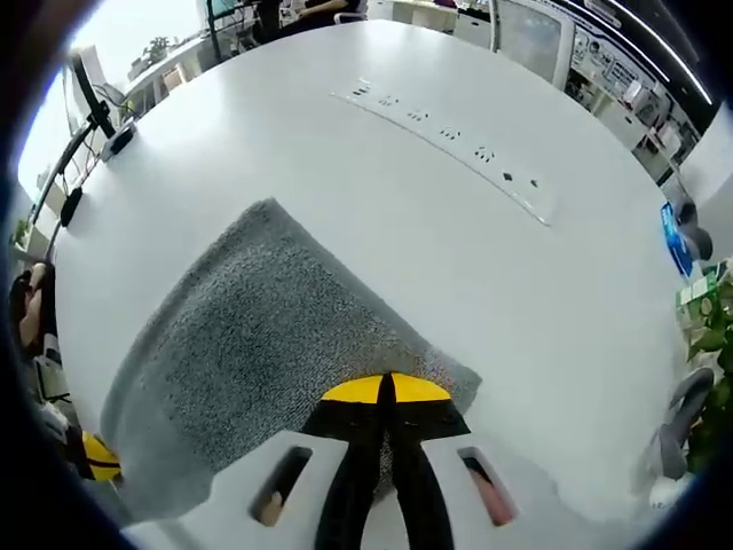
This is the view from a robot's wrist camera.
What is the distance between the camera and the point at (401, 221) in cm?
Depth: 17 cm.
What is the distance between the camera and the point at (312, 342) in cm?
Depth: 12 cm.
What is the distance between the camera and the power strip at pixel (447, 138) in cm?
Depth: 22 cm.
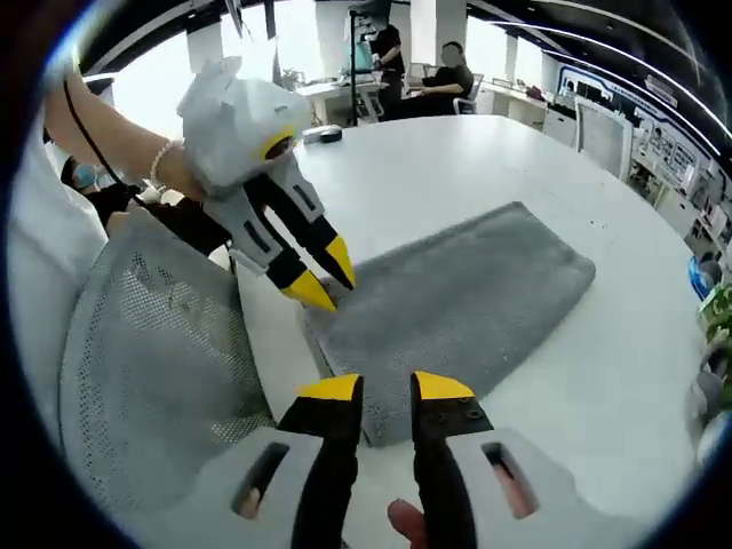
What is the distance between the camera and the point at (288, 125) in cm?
Depth: 11 cm.
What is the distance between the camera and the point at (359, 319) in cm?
Depth: 23 cm.
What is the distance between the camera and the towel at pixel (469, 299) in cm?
Depth: 24 cm.
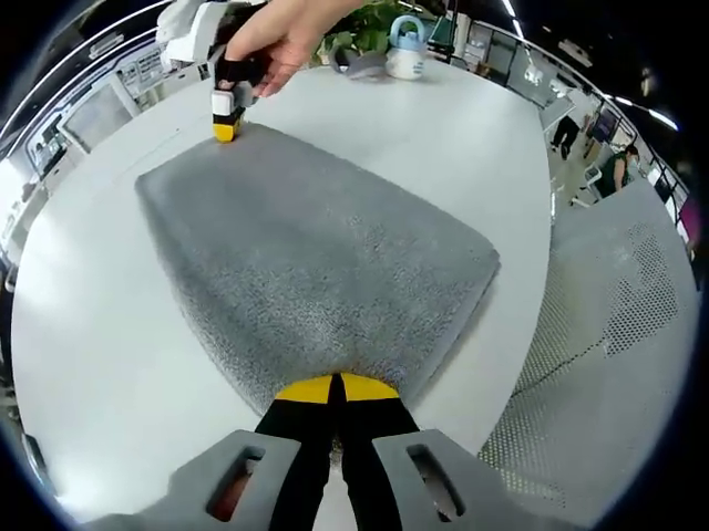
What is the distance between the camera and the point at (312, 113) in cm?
Depth: 30 cm.
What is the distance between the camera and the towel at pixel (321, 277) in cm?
Depth: 14 cm.
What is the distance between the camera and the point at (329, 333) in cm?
Depth: 12 cm.
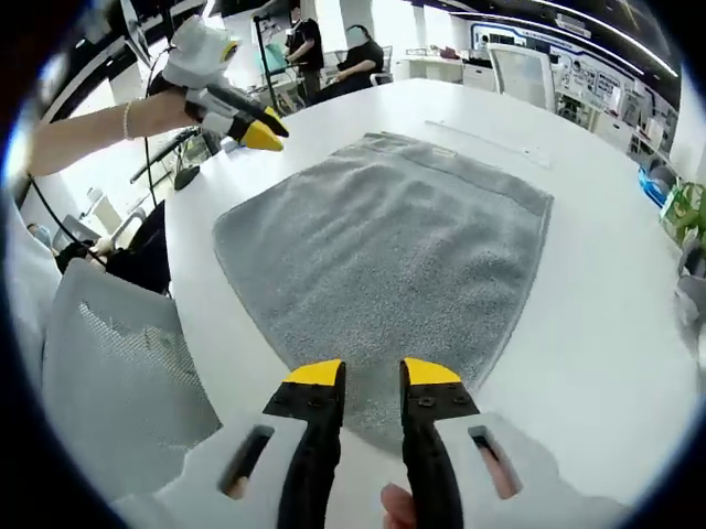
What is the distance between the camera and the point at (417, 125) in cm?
Depth: 44 cm.
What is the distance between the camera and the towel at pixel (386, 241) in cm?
Depth: 23 cm.
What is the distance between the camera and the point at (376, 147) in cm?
Depth: 38 cm.
